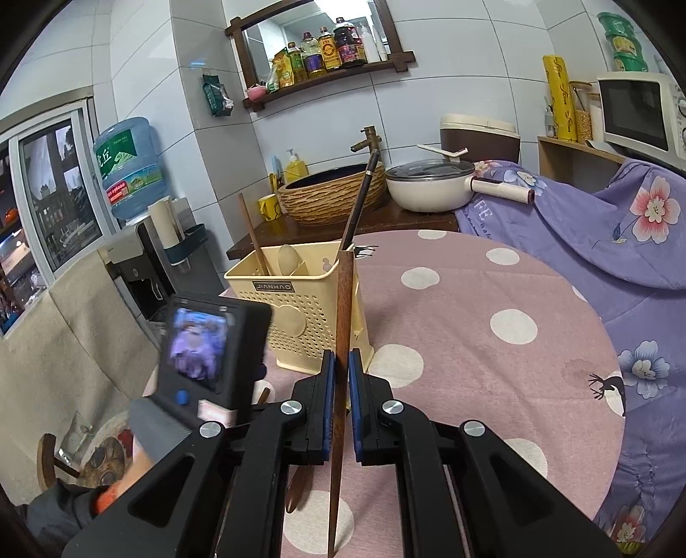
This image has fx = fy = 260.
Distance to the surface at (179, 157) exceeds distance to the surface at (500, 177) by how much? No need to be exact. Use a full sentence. From the viewpoint, the surface at (179, 157) is farther than the surface at (500, 177) by approximately 0.21m.
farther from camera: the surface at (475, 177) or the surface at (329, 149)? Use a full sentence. Of the surface at (475, 177) and the surface at (329, 149), the more remote from the camera is the surface at (329, 149).
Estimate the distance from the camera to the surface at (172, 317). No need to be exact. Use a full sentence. The depth of the surface at (172, 317) is 0.16m.
